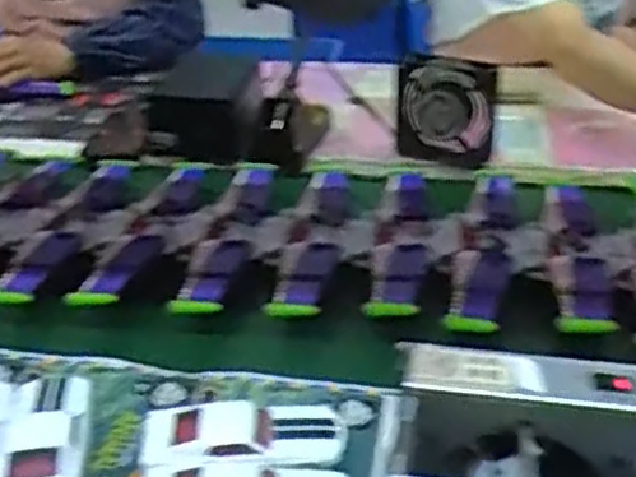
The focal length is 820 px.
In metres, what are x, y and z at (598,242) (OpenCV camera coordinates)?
(0.261, 0.004, 0.754)

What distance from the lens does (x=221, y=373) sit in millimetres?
634

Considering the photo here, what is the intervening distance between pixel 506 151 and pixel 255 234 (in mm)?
337

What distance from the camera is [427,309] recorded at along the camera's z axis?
0.681 metres

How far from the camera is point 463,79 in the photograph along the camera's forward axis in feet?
3.050

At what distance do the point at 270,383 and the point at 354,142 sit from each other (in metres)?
0.479

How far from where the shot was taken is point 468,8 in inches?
51.68

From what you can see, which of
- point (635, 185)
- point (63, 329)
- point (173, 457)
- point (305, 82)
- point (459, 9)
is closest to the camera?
point (173, 457)

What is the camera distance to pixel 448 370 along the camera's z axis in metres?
0.406

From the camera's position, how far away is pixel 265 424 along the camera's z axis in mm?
548

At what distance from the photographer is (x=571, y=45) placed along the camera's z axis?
97.5cm

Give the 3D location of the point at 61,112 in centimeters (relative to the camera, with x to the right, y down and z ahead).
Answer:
(-34.3, -16.8, 111.9)

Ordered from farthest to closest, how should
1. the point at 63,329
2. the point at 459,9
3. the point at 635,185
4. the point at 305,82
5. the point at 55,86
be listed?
the point at 459,9 → the point at 55,86 → the point at 305,82 → the point at 635,185 → the point at 63,329

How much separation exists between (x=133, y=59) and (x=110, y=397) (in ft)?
2.392

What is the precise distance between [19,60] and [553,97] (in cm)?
74.1

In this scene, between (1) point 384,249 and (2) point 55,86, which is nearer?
(1) point 384,249

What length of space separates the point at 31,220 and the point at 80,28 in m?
0.485

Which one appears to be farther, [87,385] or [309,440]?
[87,385]

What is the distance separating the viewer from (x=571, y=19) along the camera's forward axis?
3.177ft

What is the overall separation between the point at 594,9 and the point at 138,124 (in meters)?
0.684

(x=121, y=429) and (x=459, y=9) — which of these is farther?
(x=459, y=9)

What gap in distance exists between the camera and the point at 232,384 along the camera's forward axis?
2.076 feet

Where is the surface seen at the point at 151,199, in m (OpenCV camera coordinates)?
(-0.172, -0.040, 0.860)
